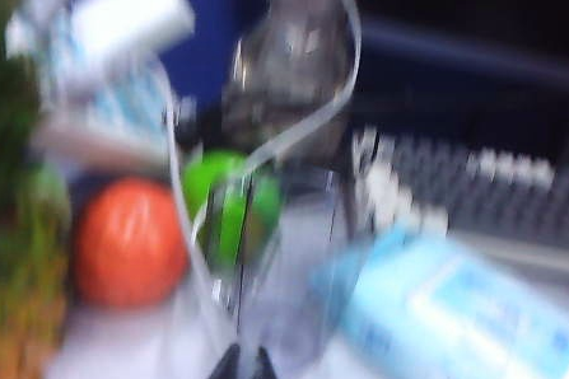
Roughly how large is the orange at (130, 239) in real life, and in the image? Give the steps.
Actual size ≈ 8.1 cm
Edge pixels: (130, 178), (130, 307)
Size in the image = 307 - 178 = 129 px
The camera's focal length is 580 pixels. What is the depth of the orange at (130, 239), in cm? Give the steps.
Depth = focal length * actual size / size in the image = 580 * 8.1 / 129 = 36.4 cm
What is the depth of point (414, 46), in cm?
45.9
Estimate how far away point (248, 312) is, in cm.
37.4
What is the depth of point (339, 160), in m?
0.545
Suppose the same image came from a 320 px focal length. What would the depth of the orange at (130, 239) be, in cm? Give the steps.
Depth = focal length * actual size / size in the image = 320 * 8.1 / 129 = 20.1 cm
